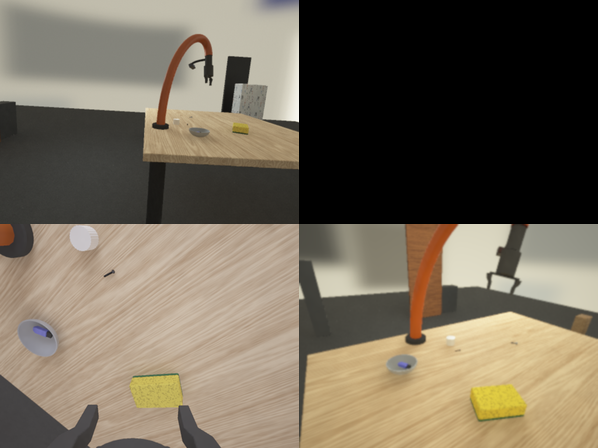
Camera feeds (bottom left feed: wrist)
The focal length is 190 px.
From the sponge at column 157, row 390 to the bolt at column 110, row 273 it is two hundred sixty-seven millimetres.
The sponge at column 157, row 390 sits four hundred eighteen millimetres from the camera.
The scene depth at the plug at column 42, row 331 is four hundred twenty-one millimetres.
In camera coordinates, the bolt at column 110, row 273 has a depth of three hundred forty-two millimetres.
The distance between the lens and the cap at column 84, row 238 is two hundred ninety-seven millimetres.
The scene depth at the bowl at column 36, row 340 is four hundred forty-nine millimetres.
From pixel column 179, row 390 to the plug at column 42, row 331 it is three hundred thirty-four millimetres.
Along the camera's viewing axis, pixel column 248, row 240 is two hundred eighty-five millimetres out.
